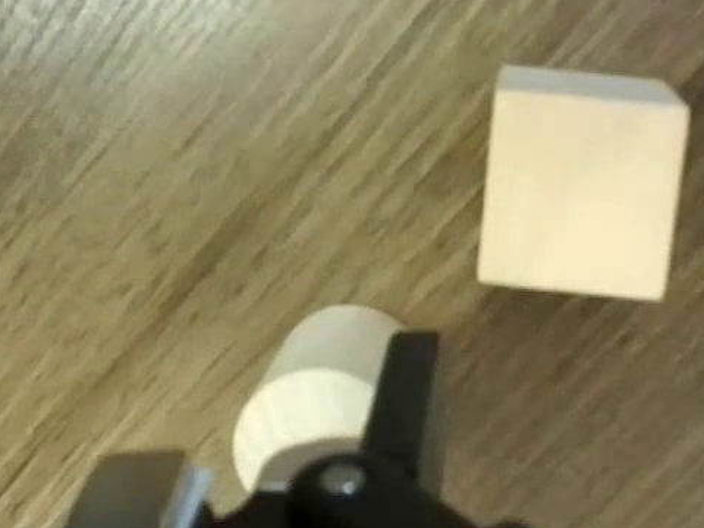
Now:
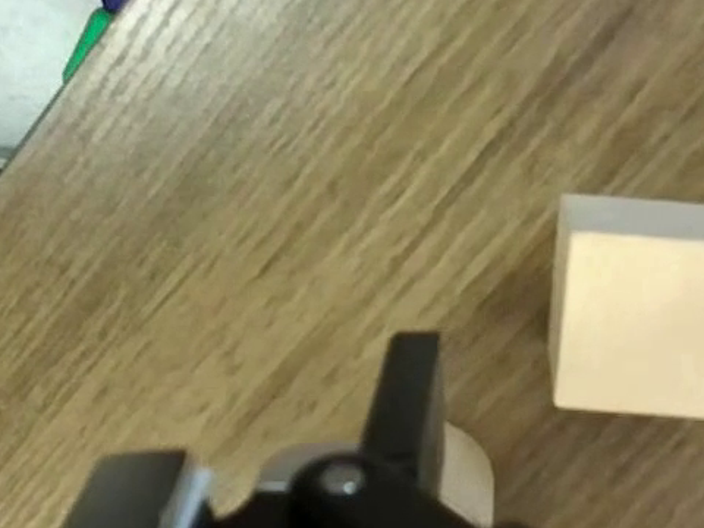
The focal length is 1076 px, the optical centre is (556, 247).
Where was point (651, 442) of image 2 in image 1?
[595, 335]
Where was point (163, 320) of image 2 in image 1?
[83, 193]
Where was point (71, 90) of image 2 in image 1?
out of view
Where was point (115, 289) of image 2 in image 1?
[32, 159]
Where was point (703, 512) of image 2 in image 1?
[651, 413]
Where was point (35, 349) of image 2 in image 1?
out of view
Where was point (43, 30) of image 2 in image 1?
out of view
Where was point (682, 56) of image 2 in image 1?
out of view
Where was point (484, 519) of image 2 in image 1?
hidden
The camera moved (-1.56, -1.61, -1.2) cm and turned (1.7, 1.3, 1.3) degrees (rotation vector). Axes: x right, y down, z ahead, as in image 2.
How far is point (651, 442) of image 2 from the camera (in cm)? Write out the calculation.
Match in image 1: (595, 335)
Lens distortion: small
With the camera's turn undone = (595, 335) rotated by (-1.7, -1.3, -1.3) degrees = (573, 367)
Parallax in x = 573 - 651 = -78 px
Pixels from centre = 573 - 556 = 17 px
Depth = (focal length * move right - pixels from centre * move ahead) / parallax = (1076 * (-1.56) - 17 * (-1.2)) / (-78) = (-1678.56 - (-20.4)) / (-78) = -1658.16 / (-78) = 21.3 cm
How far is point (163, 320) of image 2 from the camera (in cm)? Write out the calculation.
Match in image 1: (83, 193)
Lens distortion: small
With the camera's turn undone = (83, 193) rotated by (-1.7, -1.3, -1.3) degrees = (53, 236)
Parallax in x = 53 - 163 = -110 px
Pixels from centre = 53 - 556 = -503 px
Depth = (focal length * move right - pixels from centre * move ahead) / parallax = (1076 * (-1.56) - (-503) * (-1.2)) / (-110) = (-1678.56 - 603.6) / (-110) = -2282.16 / (-110) = 20.7 cm
